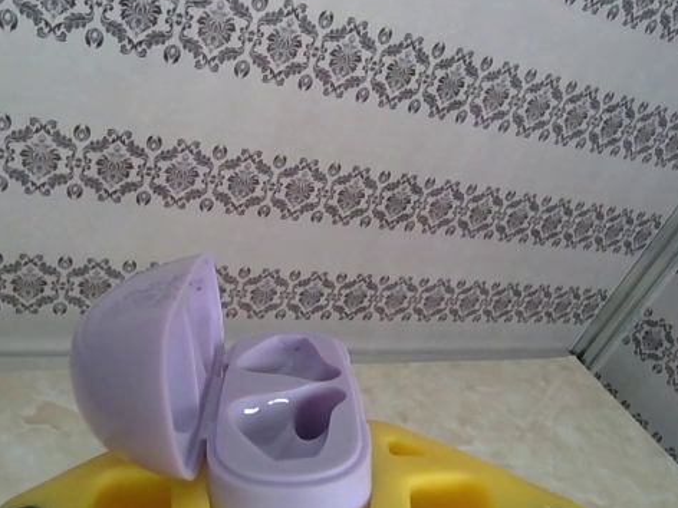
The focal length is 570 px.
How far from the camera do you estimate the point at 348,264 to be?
25.61 inches

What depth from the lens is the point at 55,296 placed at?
1.721ft

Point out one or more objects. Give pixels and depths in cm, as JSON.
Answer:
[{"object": "lilac charging case", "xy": [283, 455], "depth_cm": 7.0}]

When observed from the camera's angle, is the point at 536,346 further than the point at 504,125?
Yes

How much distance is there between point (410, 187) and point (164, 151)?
266mm

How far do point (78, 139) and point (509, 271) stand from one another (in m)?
0.557

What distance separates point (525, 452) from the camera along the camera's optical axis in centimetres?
67.0

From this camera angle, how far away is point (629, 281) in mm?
878

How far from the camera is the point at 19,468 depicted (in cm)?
43.4

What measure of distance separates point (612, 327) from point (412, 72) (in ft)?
1.893

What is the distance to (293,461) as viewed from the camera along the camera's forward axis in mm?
64

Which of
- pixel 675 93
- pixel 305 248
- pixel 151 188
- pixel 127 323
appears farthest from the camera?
pixel 675 93

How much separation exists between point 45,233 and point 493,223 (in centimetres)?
49.8

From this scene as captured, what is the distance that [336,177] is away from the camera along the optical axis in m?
0.572

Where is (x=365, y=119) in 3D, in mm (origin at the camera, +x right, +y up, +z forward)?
(25, 129, 545)

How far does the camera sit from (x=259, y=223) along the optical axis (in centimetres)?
56.9

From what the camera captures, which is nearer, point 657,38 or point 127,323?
point 127,323

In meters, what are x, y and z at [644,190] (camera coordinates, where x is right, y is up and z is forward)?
(0.397, 0.084, 0.771)
